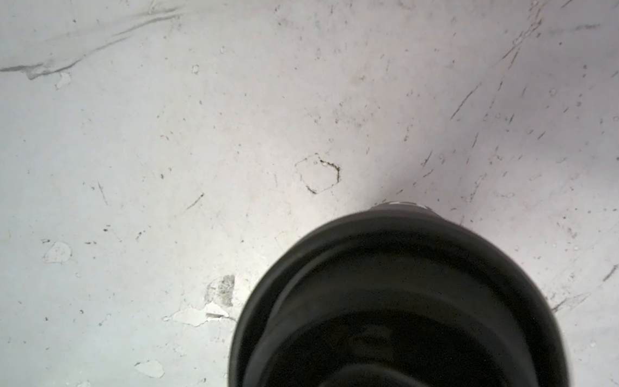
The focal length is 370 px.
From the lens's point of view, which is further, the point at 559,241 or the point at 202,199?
the point at 202,199

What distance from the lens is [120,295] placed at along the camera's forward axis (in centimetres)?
24.7

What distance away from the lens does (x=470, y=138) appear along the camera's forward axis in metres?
0.180

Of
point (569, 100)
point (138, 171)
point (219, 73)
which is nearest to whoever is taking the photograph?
point (569, 100)

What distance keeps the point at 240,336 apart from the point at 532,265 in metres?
0.158

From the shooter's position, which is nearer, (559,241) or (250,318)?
(250,318)

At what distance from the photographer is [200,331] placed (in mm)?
237

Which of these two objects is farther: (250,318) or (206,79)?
(206,79)

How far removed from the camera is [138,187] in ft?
0.767

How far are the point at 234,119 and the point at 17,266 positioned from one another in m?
0.162

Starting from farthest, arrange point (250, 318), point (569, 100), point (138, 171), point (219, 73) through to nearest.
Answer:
point (138, 171)
point (219, 73)
point (569, 100)
point (250, 318)

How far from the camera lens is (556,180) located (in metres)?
0.171

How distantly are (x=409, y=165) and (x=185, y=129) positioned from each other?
0.125 meters

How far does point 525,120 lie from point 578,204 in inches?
2.00

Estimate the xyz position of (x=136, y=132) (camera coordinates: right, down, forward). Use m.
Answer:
(-0.093, -0.031, 0.229)

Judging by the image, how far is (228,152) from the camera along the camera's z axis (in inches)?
8.53

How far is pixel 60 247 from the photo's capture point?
252 millimetres

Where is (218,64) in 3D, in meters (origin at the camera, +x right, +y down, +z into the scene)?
(-0.046, -0.064, 0.211)

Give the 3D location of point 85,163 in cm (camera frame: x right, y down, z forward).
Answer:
(-12.3, -1.6, 24.0)

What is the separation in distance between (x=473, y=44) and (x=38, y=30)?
234mm

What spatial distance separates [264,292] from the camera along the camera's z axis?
9.8 cm

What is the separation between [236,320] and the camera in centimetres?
22.9
